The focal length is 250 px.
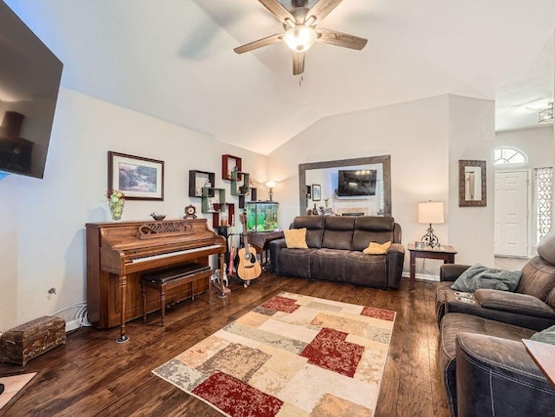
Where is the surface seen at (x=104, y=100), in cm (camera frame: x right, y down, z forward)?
(-184, -115, 267)

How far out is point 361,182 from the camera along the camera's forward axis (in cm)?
463

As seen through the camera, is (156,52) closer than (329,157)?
Yes

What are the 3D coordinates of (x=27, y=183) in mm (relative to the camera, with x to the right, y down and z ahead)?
(-2160, -218, 2165)

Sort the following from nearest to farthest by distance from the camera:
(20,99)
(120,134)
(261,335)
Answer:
(20,99) < (261,335) < (120,134)

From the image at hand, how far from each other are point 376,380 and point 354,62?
11.0 ft

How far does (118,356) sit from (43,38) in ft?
8.59

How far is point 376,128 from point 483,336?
13.0 ft

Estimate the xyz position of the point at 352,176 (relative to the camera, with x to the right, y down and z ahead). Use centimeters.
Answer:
(140, -60, 470)

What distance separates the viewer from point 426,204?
3763 mm

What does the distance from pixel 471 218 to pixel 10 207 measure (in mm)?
5564

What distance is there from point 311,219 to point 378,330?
2596mm

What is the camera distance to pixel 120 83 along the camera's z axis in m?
2.60

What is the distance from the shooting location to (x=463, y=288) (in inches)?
85.7

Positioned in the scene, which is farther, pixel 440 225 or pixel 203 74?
pixel 440 225

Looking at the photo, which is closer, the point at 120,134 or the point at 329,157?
the point at 120,134

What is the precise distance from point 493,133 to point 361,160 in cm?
194

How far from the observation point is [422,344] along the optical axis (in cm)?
218

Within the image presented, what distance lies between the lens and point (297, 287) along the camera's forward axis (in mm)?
3750

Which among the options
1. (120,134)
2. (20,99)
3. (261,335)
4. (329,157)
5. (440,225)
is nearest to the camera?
(20,99)

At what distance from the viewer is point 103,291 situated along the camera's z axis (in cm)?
242

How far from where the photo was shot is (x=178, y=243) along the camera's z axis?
2.78 metres

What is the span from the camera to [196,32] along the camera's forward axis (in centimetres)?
250
